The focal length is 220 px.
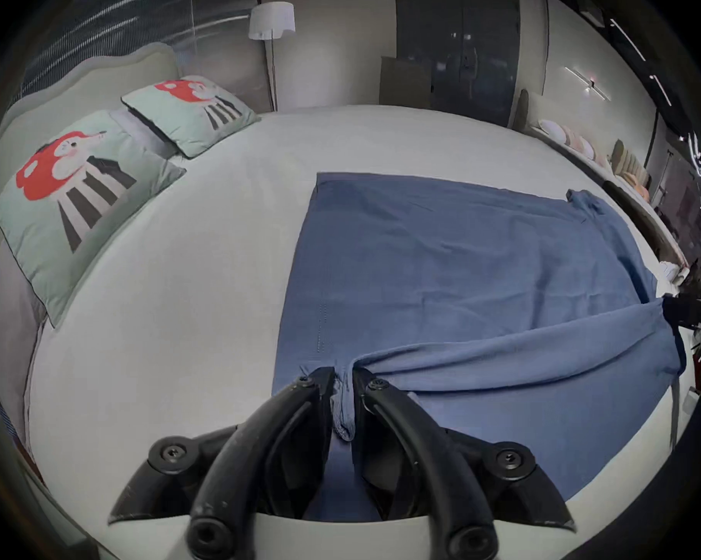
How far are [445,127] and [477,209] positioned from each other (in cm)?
51.3

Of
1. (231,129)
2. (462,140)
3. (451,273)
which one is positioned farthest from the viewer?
(231,129)

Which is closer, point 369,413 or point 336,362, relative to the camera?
point 369,413

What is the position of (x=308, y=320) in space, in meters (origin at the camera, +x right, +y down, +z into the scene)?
(-0.028, 0.027, 0.141)

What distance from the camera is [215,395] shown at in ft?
0.35

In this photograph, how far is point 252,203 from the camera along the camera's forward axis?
238mm

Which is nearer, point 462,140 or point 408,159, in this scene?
point 408,159

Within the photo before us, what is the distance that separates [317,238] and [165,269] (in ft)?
0.55

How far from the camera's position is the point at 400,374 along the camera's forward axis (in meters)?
0.12

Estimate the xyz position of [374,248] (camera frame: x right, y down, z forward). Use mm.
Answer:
(20, -26, 177)

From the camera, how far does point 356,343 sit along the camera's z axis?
0.431 ft

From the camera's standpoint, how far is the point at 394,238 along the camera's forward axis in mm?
184

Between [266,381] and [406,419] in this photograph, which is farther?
[266,381]

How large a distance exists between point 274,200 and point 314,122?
0.47 m

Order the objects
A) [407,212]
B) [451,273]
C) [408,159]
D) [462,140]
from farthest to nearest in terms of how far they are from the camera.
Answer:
[462,140], [408,159], [407,212], [451,273]

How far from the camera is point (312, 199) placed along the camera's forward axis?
0.745ft

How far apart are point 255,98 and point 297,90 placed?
52.2cm

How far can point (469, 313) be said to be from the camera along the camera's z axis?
0.14 meters

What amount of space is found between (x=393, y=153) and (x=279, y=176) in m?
0.19

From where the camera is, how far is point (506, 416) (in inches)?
3.88

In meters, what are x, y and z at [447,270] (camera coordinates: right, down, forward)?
(0.077, -0.008, 0.162)

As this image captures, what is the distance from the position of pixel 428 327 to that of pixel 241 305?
0.440 feet

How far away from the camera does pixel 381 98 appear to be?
4.049ft
